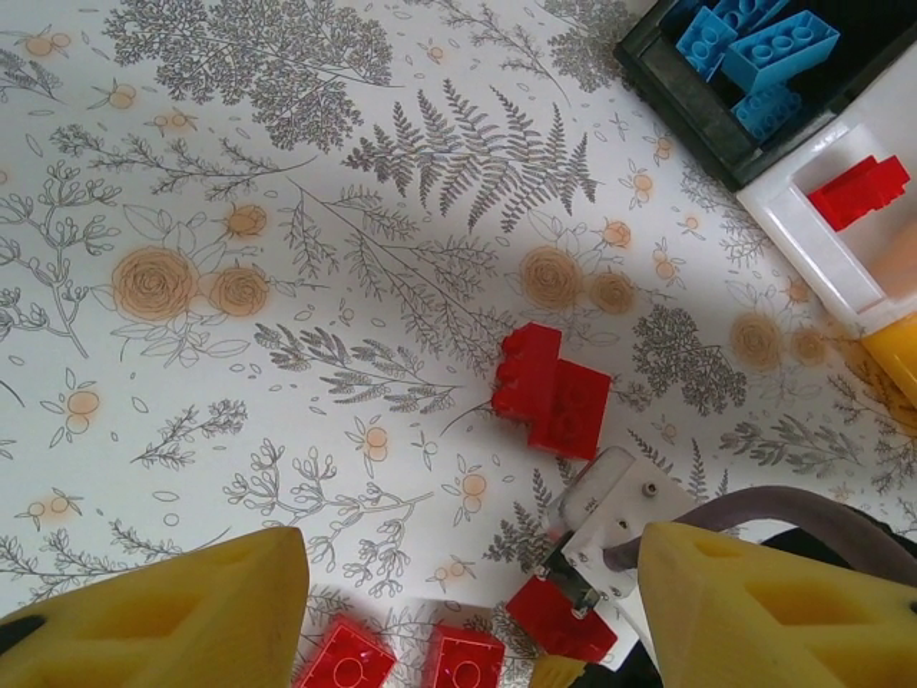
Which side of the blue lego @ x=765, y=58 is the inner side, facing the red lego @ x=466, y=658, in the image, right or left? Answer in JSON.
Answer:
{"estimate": "left"}
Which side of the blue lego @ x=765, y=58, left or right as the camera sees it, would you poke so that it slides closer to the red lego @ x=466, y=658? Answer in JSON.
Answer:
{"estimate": "right"}
